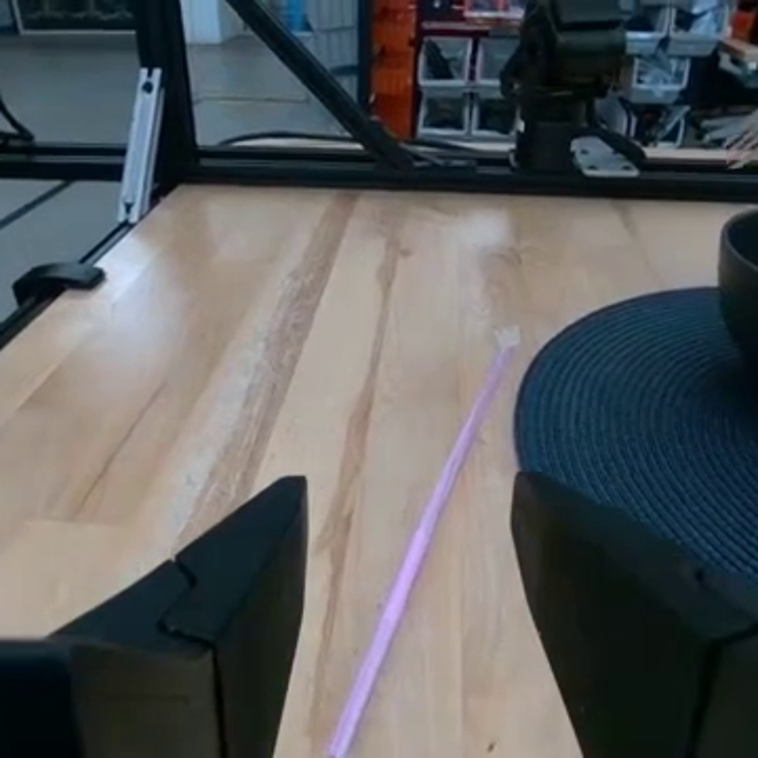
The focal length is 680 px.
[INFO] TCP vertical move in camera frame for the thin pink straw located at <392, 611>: down
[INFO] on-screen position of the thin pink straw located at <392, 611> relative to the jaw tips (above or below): below
